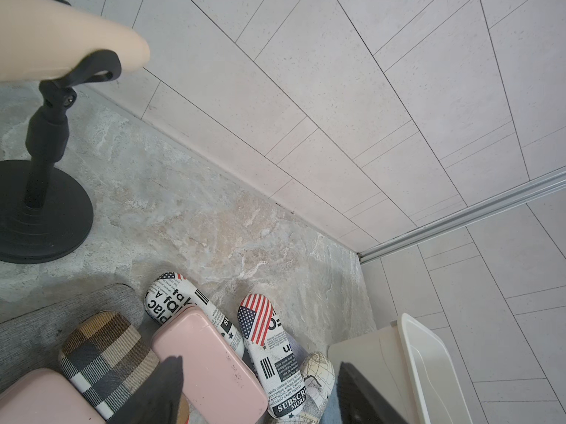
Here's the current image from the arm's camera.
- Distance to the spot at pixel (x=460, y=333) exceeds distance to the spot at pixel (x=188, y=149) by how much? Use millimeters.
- 177 mm
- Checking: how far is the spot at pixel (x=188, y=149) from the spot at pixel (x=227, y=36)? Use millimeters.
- 192 mm
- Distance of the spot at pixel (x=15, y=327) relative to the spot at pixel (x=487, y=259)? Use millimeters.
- 886 mm
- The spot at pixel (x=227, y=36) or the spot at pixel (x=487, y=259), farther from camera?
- the spot at pixel (x=487, y=259)
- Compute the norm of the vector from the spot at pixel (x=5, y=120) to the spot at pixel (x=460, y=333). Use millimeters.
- 940 mm
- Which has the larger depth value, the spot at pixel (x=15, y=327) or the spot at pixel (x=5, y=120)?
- the spot at pixel (x=5, y=120)
